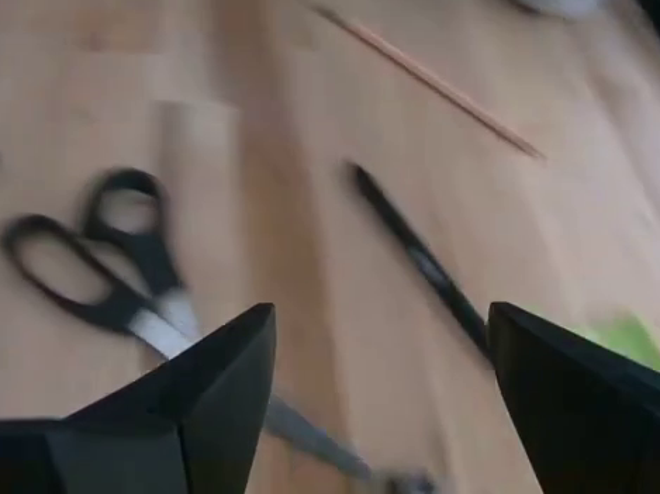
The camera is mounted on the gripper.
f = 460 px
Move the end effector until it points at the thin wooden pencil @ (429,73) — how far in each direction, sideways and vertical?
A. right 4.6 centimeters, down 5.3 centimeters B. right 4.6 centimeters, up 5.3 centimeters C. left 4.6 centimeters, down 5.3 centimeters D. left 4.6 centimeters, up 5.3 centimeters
B. right 4.6 centimeters, up 5.3 centimeters
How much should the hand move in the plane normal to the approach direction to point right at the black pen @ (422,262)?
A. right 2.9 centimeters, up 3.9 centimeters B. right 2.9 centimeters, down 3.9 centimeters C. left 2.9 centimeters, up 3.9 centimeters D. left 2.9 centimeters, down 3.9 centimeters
B. right 2.9 centimeters, down 3.9 centimeters
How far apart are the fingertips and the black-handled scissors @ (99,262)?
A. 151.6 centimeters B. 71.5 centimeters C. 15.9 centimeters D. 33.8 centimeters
C. 15.9 centimeters
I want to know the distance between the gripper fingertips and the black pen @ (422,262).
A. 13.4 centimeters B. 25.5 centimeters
A. 13.4 centimeters
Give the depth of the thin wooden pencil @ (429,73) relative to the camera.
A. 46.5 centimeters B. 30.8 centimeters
B. 30.8 centimeters
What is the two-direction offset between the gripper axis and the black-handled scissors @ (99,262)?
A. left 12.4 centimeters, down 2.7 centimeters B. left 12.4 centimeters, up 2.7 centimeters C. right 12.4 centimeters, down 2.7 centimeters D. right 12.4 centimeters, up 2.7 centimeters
A. left 12.4 centimeters, down 2.7 centimeters
